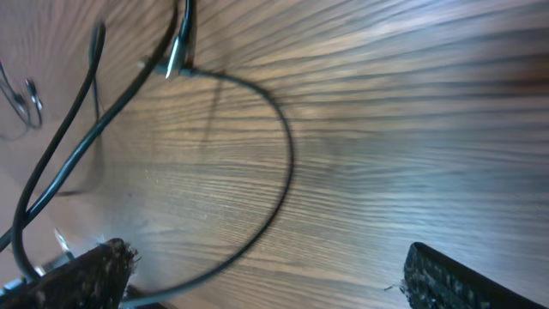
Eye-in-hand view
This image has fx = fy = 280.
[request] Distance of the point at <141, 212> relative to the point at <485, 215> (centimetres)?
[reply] 38.8
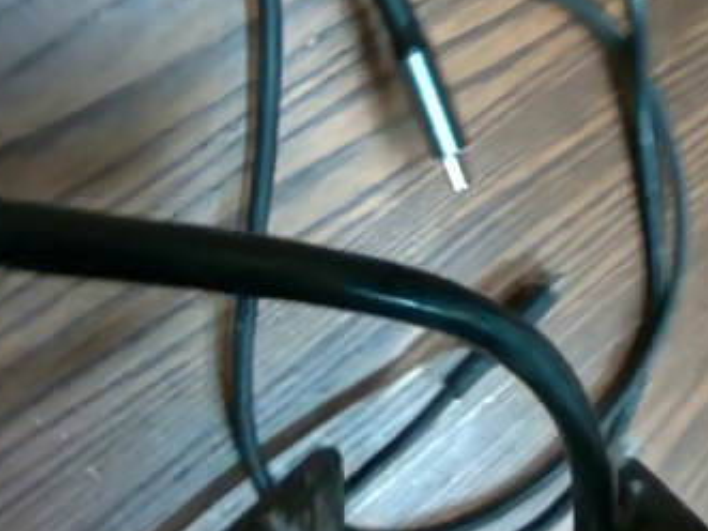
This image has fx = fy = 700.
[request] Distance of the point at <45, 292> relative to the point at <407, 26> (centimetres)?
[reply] 8.8
